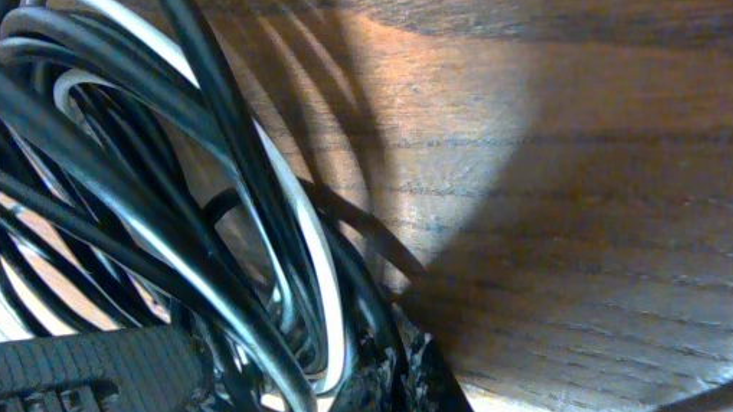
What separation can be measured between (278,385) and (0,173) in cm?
7.2

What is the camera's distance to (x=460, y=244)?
7.5 cm

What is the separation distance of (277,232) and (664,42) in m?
0.061

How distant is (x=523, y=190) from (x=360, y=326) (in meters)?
0.042

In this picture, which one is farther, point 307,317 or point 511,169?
point 307,317

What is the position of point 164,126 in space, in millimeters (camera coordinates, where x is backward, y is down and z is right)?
(-106, -18, -45)

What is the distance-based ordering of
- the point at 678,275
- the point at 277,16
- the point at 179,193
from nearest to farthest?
the point at 678,275 → the point at 277,16 → the point at 179,193

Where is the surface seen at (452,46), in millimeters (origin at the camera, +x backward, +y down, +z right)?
(-61, -21, 11)

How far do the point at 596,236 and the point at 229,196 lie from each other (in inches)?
2.83

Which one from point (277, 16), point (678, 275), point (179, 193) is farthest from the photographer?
point (179, 193)

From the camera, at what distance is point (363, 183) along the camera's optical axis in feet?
0.269

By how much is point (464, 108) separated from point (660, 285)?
35mm

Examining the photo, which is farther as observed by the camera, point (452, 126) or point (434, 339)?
point (434, 339)

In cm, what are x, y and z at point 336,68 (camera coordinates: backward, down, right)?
(-7.4, -2.2, -0.5)

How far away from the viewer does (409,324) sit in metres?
0.092

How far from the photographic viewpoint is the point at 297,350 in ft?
0.320

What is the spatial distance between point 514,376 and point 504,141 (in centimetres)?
4.4

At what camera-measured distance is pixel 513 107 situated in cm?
6.0

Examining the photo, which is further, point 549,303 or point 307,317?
point 307,317

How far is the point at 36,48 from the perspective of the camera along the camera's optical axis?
0.088 meters

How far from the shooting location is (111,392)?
3.27 inches

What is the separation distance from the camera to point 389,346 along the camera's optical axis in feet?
0.286

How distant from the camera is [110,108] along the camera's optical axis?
0.329ft
